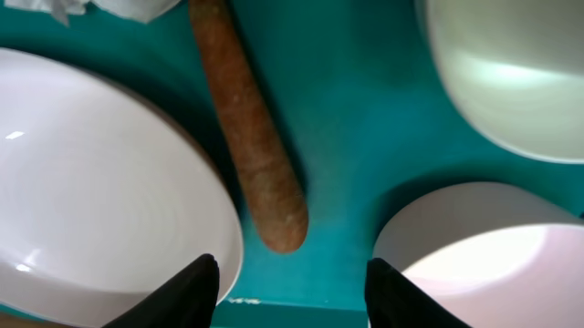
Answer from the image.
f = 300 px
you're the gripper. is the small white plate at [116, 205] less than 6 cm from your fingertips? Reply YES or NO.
NO.

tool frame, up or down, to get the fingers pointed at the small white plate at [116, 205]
Down.

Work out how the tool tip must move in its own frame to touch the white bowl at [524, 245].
Right 13.6 cm, down 4.5 cm, forward 6.2 cm.

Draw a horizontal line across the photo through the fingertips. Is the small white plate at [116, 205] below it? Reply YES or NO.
NO.

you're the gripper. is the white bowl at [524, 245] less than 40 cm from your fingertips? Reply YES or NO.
YES.

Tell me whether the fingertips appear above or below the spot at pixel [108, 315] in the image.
Above.

